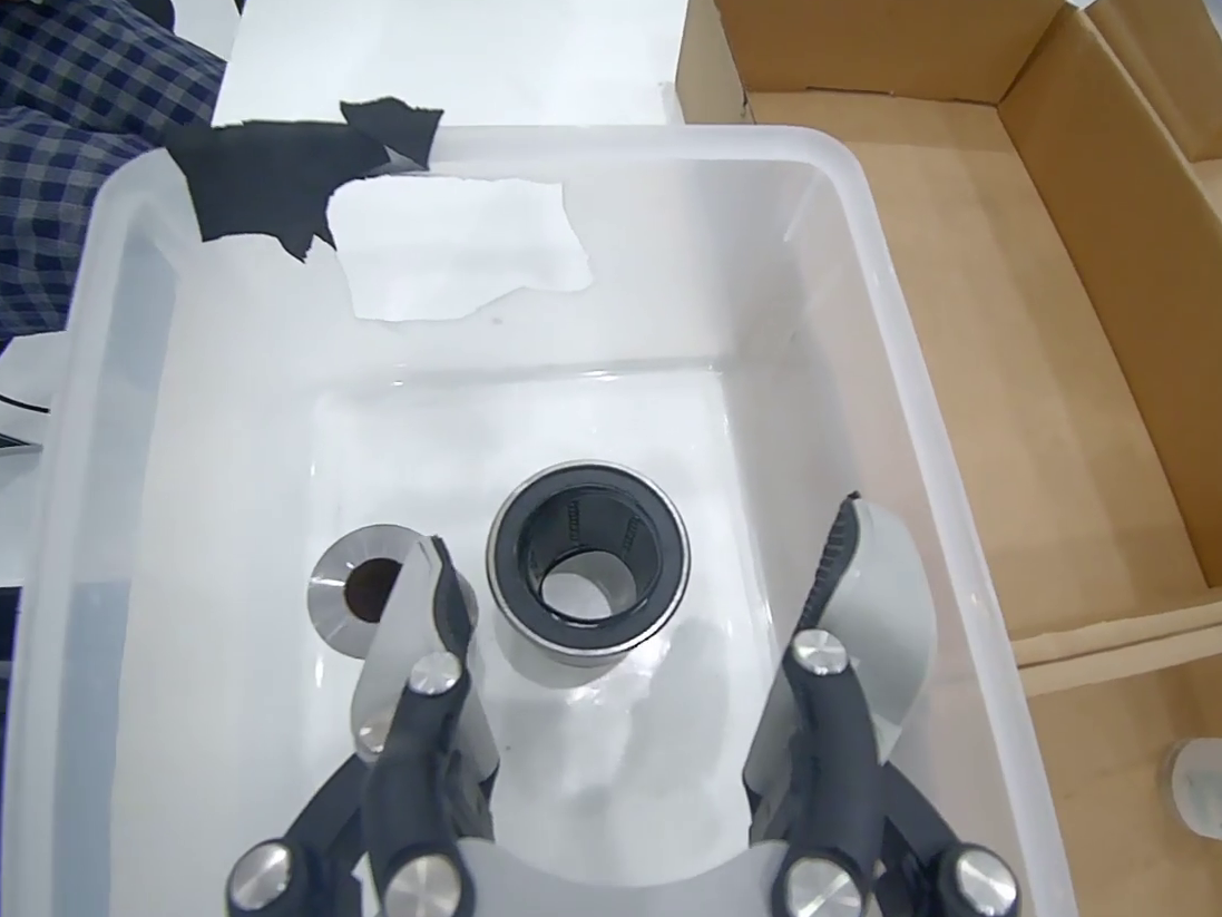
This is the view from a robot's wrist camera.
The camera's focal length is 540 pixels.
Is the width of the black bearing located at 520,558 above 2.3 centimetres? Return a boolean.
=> True
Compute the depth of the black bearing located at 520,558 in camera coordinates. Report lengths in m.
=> From the viewpoint of this photo, the black bearing located at 520,558 is 0.139 metres away.
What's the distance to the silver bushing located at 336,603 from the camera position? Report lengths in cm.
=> In this image, the depth of the silver bushing located at 336,603 is roughly 14.4 centimetres.
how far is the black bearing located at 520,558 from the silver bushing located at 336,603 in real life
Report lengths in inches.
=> The direct distance between the silver bushing located at 336,603 and the black bearing located at 520,558 works out to 2.1 inches.
